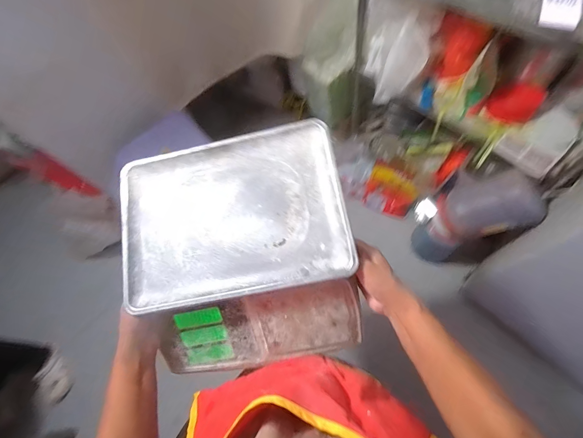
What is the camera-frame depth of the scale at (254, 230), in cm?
47.7
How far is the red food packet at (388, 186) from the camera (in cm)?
140.6
